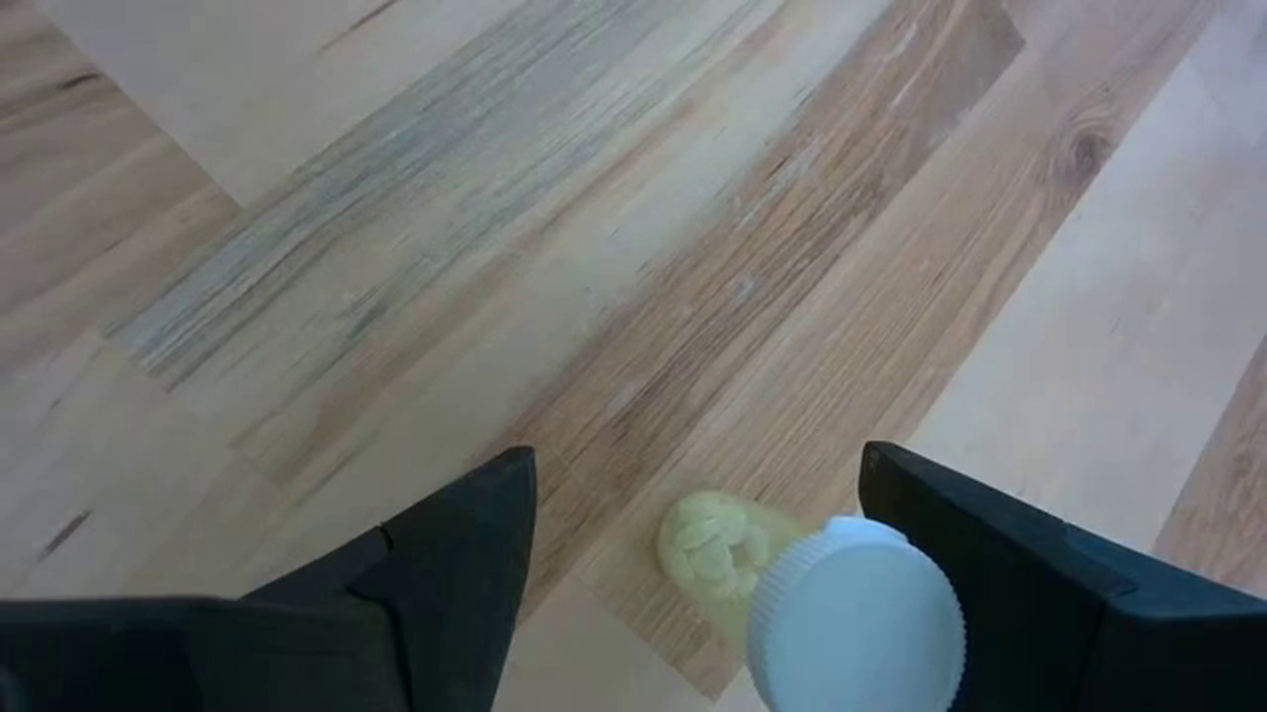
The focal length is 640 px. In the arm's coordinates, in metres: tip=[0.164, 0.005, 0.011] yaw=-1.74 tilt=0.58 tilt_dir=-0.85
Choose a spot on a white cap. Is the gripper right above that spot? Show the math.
White cap: at (856, 622)
Going straight down, the gripper lands at: (645, 465)
Gap right in the picture ≈ -0.004 m
Gap up in the picture ≈ -0.012 m
Picture right, in the arm's axes = (cos(yaw), sin(yaw)) = (cos(-1.74), sin(-1.74)) = (-0.168, -0.986)
Picture up, in the arm's axes = (-sin(yaw), cos(yaw)) = (0.986, -0.168)
Move = gap right × picture right + gap up × picture up = -0.004 × (-0.168, -0.986) + (-0.012) × (0.986, -0.168) = (-0.011, 0.006) m
Target = tip + move = (0.164, 0.005) + (-0.011, 0.006) = (0.153, 0.011) m
Distance to move = √((-0.011)² + 0.006²) = 0.013 m
Lined up (within 0.02 m)? 0.013 < 0.02, so yes
